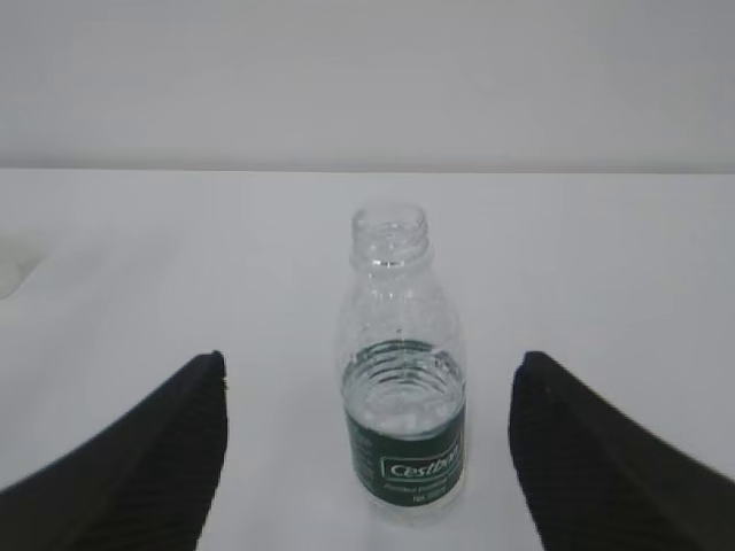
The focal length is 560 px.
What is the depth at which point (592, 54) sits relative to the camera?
509mm

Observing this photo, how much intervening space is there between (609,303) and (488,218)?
0.456ft

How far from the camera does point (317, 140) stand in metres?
0.62

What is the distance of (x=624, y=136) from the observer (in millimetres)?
551

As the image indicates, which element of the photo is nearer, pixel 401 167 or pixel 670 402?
pixel 670 402

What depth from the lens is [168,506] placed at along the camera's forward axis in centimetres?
8.8

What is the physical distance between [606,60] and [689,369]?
29.2cm

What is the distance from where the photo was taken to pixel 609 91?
527 millimetres

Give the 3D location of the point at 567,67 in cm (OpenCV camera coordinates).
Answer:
(18.1, -17.3, 52.0)

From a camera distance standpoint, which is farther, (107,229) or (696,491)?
(107,229)

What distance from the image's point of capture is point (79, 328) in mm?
445

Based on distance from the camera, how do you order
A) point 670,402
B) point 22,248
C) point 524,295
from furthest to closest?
point 22,248 > point 524,295 > point 670,402

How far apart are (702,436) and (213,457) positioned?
30.5 centimetres

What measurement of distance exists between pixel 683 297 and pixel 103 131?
0.61 m

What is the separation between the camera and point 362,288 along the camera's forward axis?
0.740 ft

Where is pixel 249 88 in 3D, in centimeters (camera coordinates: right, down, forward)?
(-12.6, -17.4, 59.0)

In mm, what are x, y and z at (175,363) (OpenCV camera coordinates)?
(-139, 77, 403)

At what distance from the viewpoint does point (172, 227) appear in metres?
0.55

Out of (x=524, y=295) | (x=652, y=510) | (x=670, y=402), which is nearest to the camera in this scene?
(x=652, y=510)

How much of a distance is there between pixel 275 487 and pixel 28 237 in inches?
16.01

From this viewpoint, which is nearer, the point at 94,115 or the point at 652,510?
the point at 652,510

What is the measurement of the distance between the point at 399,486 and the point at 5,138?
66.6 cm

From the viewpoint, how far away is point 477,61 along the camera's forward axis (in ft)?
1.74
